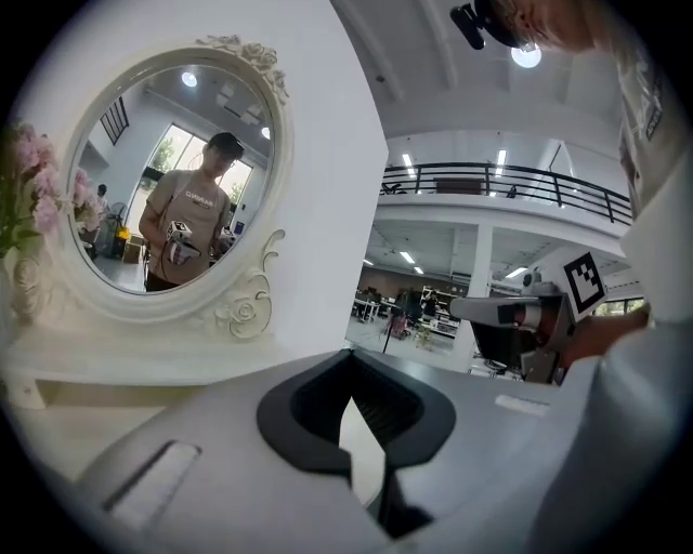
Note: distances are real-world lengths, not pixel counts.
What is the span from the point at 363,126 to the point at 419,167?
8.881 feet

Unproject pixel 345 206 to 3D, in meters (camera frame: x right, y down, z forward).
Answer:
(-0.008, -0.295, 0.681)

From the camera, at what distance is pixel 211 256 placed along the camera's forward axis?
0.957ft

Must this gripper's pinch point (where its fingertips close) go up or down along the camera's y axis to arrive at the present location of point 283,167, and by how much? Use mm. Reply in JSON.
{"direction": "up", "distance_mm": 326}

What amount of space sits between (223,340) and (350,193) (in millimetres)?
709

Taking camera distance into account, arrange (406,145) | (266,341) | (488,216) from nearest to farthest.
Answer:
(266,341), (488,216), (406,145)

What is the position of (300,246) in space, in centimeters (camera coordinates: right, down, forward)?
(-15.2, -8.9, 51.0)

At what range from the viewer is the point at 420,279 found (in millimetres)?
4542

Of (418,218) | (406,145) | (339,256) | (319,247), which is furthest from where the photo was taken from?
(406,145)

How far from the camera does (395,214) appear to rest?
9.081ft

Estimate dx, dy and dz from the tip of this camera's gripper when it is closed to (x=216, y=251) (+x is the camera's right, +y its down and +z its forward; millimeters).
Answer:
(-294, -102, 188)

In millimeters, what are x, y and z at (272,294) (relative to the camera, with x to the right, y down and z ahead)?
(-215, 60, 439)

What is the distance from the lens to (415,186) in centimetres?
270.9

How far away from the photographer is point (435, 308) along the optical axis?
4305 millimetres

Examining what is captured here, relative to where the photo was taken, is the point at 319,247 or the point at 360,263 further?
the point at 360,263

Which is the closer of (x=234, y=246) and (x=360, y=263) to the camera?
(x=234, y=246)

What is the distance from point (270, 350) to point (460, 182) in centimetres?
340.0

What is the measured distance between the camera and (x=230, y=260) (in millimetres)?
312

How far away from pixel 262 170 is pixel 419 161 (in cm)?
549.8

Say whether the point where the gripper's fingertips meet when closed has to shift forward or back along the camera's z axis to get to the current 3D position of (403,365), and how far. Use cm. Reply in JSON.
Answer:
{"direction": "back", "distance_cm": 2.8}

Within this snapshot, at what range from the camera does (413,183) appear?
2.78 m

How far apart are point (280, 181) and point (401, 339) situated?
474.2 cm

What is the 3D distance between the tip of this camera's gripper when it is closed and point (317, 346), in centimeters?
64.7

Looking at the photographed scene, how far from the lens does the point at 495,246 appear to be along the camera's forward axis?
240.5cm

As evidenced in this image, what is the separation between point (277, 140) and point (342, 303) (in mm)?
704

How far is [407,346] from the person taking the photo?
3.81 meters

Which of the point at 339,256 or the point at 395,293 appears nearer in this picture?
the point at 339,256
